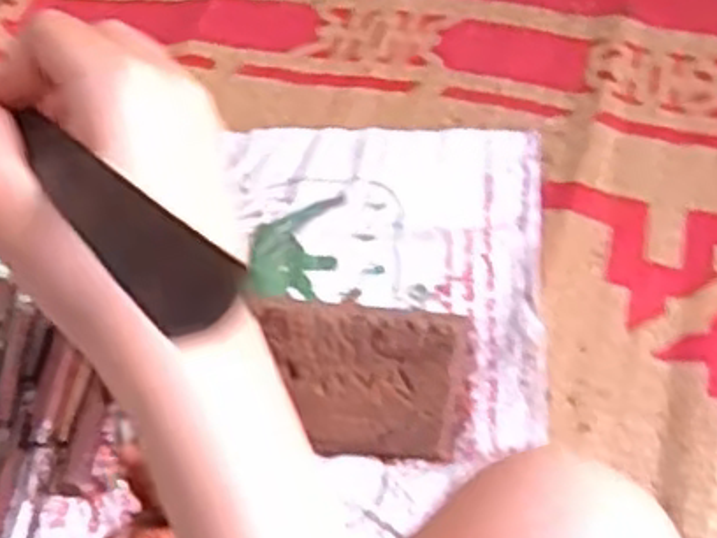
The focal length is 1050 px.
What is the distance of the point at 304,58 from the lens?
1102 mm

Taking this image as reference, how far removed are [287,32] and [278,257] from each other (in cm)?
32.6

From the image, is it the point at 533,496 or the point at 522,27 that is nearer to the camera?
the point at 533,496

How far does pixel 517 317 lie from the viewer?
0.837 metres

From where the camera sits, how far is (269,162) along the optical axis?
995 millimetres

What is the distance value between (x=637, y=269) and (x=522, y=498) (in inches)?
22.39

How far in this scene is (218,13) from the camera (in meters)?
1.182

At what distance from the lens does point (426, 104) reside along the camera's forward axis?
1.035 metres

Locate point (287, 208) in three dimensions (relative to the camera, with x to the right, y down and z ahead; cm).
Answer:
(-6.4, -5.5, 96.1)

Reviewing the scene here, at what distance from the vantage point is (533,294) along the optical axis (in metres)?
0.863

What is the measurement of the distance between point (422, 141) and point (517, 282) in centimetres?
19.7

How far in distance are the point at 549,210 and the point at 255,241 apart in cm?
26.3

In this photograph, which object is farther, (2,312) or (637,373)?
(2,312)

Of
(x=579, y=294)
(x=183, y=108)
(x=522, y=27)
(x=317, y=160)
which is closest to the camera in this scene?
(x=183, y=108)

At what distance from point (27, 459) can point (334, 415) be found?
0.237 m

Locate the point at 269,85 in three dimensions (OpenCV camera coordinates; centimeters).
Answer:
(-9.0, -18.8, 108.2)

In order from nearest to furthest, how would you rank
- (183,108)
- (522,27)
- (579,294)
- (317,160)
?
(183,108) → (579,294) → (317,160) → (522,27)

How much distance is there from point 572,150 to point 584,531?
0.675m

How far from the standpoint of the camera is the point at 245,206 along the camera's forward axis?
968mm

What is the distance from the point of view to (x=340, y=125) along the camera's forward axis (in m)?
1.021

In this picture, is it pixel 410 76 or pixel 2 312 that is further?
pixel 410 76

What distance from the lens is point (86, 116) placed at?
0.997ft

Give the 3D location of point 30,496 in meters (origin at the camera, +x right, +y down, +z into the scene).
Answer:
(-0.244, 0.170, 0.797)
